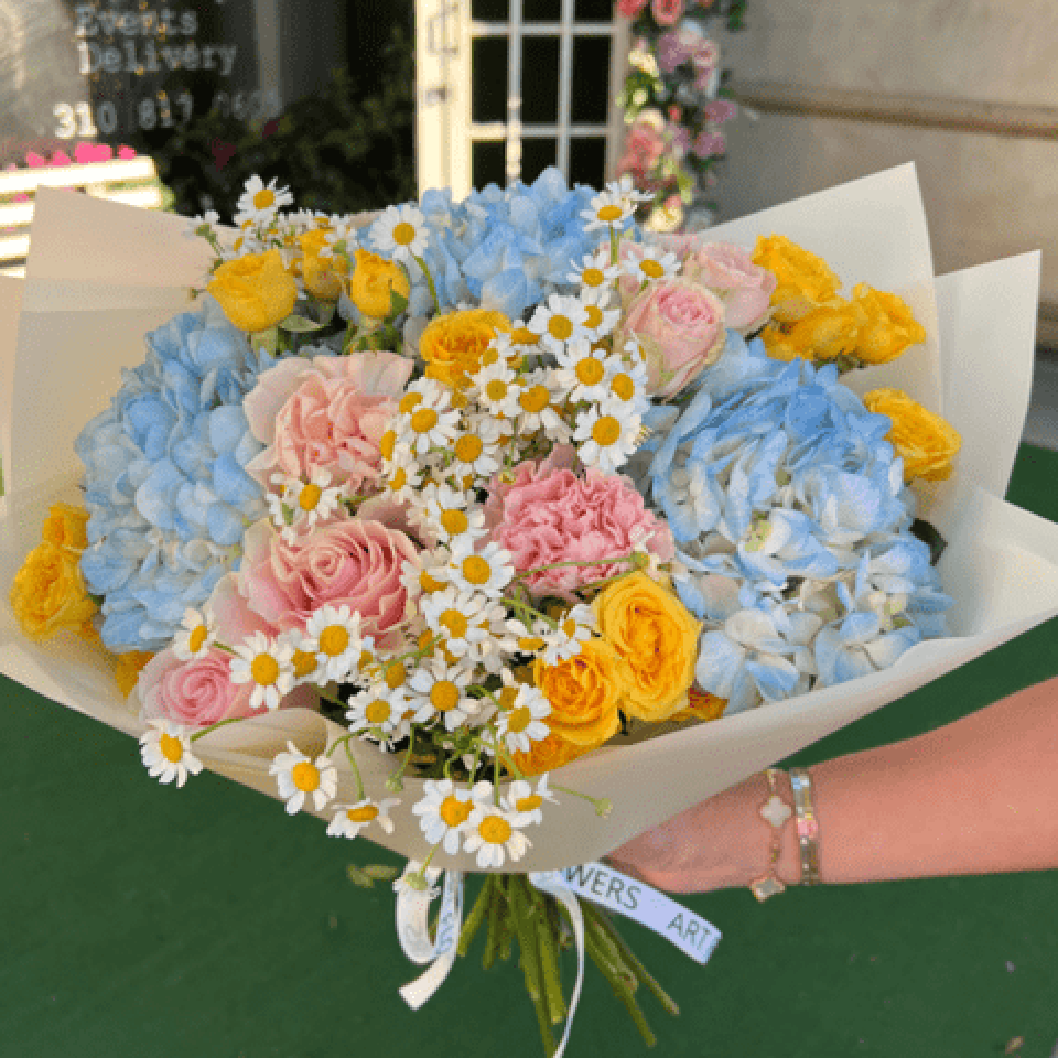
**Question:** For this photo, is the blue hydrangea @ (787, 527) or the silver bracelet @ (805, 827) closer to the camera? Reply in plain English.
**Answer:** Of the blue hydrangea @ (787, 527) and the silver bracelet @ (805, 827), the camera is closer to the blue hydrangea.

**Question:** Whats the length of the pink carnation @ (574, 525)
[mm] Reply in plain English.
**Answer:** Along its longest axis, the pink carnation @ (574, 525) measures 67 millimeters.

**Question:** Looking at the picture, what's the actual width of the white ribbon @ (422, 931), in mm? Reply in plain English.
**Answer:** The width of the white ribbon @ (422, 931) is 30 millimeters.

